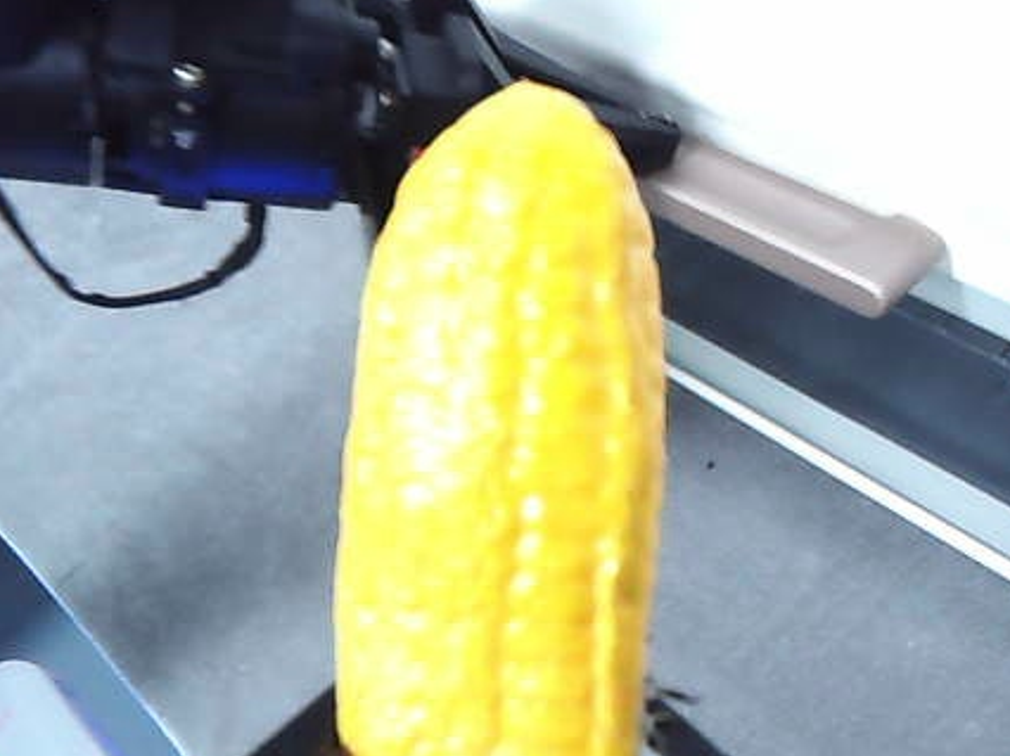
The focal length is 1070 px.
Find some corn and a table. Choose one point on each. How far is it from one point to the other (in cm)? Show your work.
Corn: pixel (501, 584), depth ≈ 10.0 cm
Table: pixel (828, 700), depth ≈ 41.5 cm
Difference across the image ≈ 14.7 cm
Depth difference = 41.5 − 10.0 = 31.5 cm
Distance = √(difference across the image² + depth difference²) = √(14.7² + 31.5²) = 34.8 cm
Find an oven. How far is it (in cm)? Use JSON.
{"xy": [994, 394], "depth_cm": 32.3}
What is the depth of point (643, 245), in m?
0.108
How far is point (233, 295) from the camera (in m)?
0.622
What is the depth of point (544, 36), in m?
0.346
